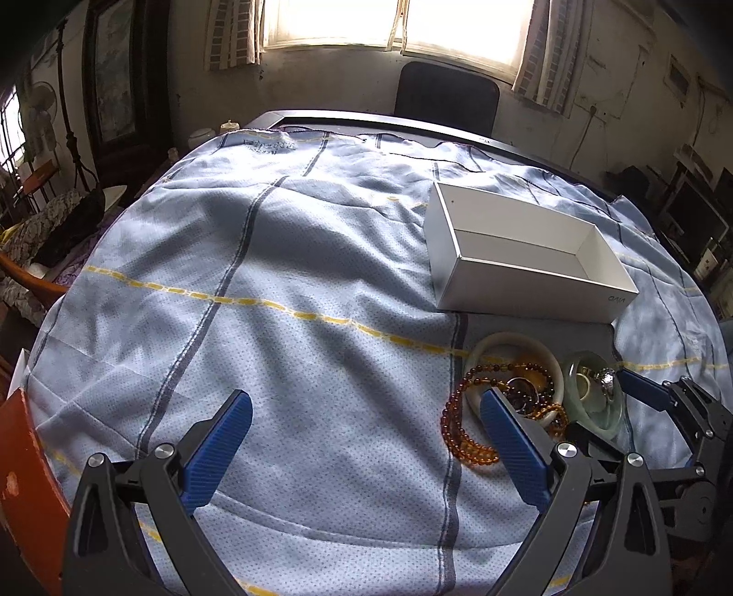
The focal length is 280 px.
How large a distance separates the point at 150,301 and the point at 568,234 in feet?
1.228

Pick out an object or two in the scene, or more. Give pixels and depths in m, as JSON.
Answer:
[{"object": "amber beads", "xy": [451, 427], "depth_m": 0.138}, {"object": "black chair", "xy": [447, 96], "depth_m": 0.875}, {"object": "blue cloth", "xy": [275, 275], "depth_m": 0.187}]

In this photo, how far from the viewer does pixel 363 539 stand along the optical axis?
0.100 metres

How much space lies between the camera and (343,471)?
12.0cm

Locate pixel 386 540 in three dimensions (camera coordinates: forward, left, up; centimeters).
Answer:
(10.1, -0.9, -10.7)

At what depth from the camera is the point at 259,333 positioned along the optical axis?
158 mm

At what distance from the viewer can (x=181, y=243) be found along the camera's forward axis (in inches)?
7.39

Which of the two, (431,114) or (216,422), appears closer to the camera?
(216,422)

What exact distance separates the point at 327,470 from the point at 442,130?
22.39 inches

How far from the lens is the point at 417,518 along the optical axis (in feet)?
0.353

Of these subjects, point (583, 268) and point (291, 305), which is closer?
point (291, 305)

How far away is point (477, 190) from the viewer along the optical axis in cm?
20.6

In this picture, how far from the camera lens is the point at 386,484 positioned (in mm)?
118

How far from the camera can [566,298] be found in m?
0.166

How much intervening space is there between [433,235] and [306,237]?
0.095m

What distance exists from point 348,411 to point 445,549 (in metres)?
0.091

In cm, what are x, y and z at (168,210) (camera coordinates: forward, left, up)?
(19.8, 18.2, 9.3)

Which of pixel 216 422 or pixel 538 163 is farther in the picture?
pixel 538 163
